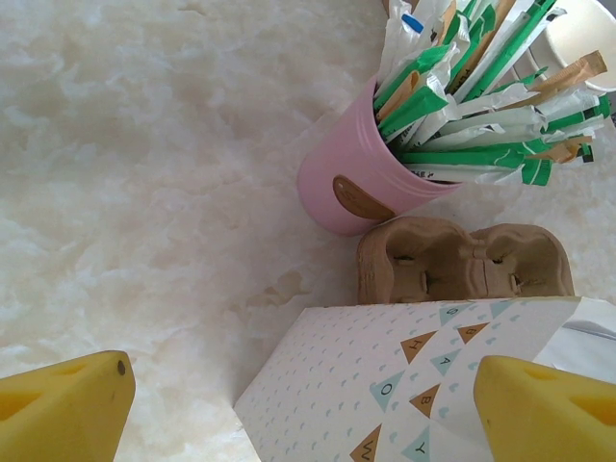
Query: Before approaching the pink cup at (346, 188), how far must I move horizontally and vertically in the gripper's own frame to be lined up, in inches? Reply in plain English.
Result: To line the gripper up with the pink cup at (346, 188) in its own frame, it should move 1.3 in to the right and 1.1 in down.
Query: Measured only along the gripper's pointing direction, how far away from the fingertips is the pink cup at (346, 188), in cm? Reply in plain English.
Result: Only counting the approach direction, the pink cup at (346, 188) is forward of the fingertip plane by 22.2 cm.
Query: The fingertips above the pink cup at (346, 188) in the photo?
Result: No.
